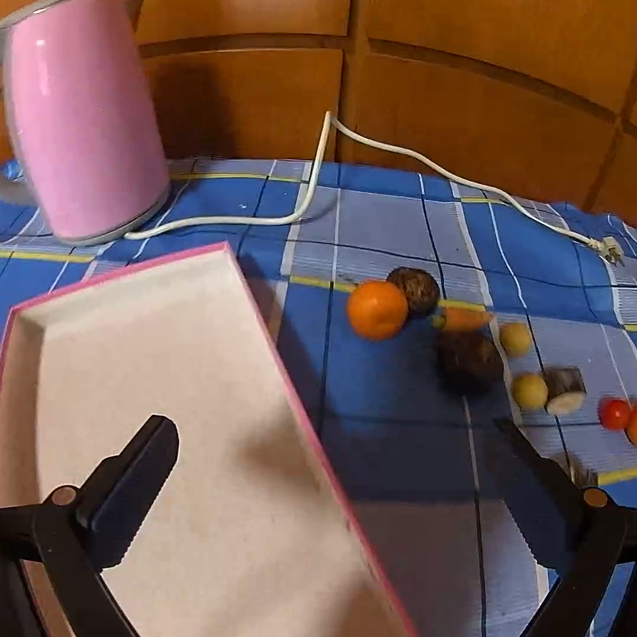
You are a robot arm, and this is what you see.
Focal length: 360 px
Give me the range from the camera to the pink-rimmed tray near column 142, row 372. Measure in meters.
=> That's 0.213 meters.
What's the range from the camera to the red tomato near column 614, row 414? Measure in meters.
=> Depth: 0.205 meters.
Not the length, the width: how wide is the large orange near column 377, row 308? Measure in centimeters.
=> Somewhere near 4.1 centimeters.
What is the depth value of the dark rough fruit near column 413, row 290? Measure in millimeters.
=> Looks like 263 millimeters.
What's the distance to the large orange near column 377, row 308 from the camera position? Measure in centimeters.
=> Looks like 23.3 centimeters.
